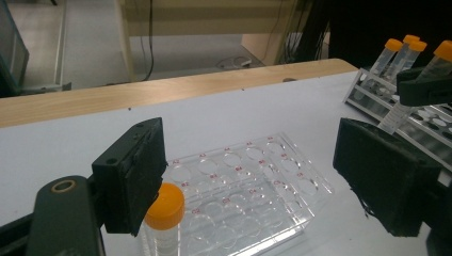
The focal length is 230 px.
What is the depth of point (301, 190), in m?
0.193
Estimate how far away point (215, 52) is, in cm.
220.2
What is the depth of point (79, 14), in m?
2.463
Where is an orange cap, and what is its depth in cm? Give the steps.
Location: (163, 217)
Opposite edges: (157, 229), (179, 189)
Apparent size = sqrt((179 - 157)**2 + (229 - 189)**2) = 46 px
True size ~ 2.1 cm
Depth = focal length * true size / apparent size = 230 * 2.1 / 46 = 10.5 cm
